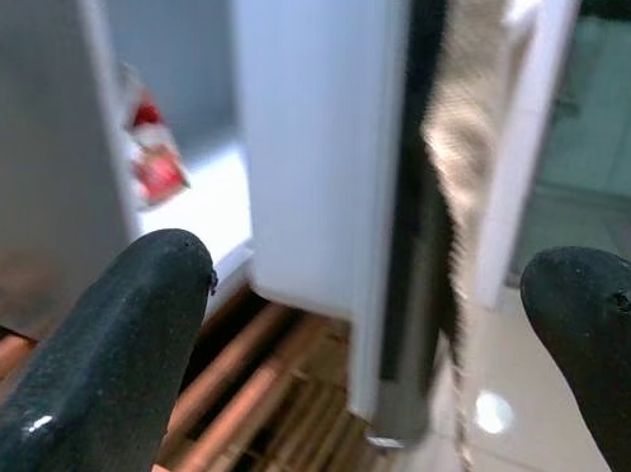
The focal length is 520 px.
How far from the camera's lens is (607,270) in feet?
0.253

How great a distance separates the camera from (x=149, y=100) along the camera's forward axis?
1.329 feet

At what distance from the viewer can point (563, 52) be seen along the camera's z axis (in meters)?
1.006

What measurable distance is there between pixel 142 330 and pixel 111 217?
219 mm

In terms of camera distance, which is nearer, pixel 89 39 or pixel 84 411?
pixel 84 411

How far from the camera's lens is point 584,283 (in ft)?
0.262

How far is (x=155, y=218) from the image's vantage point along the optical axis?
40.2cm

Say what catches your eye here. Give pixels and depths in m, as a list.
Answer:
- red packet [152,157]: 0.420 m

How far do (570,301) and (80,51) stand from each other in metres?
0.228

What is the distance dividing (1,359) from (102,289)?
333 millimetres

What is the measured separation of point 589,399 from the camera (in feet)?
0.262

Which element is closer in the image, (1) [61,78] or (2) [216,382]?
(1) [61,78]

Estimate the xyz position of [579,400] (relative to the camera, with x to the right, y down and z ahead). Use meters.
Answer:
(0.044, 0.027, 0.084)

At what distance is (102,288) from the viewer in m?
0.072

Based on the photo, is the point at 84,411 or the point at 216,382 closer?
the point at 84,411

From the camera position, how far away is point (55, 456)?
0.054m

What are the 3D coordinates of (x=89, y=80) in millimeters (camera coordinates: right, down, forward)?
(-105, -72, 237)
